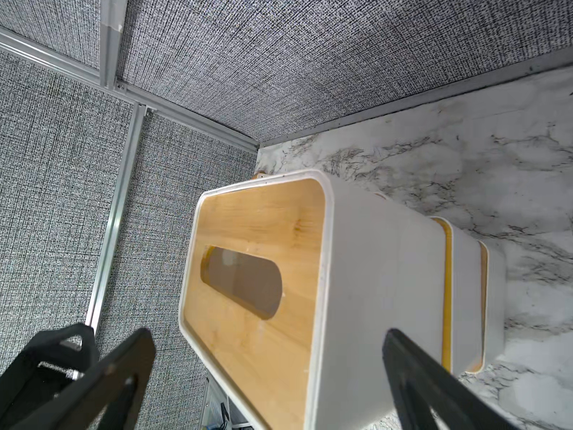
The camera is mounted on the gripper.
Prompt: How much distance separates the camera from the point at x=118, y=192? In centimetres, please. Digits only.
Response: 64.8

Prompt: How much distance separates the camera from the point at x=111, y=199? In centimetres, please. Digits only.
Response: 64.9

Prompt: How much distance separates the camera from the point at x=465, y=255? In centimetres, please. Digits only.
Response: 22.9

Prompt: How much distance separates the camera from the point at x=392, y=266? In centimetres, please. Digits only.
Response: 14.8

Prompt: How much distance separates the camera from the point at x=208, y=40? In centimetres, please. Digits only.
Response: 42.7

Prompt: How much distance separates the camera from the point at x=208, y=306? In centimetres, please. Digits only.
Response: 19.2

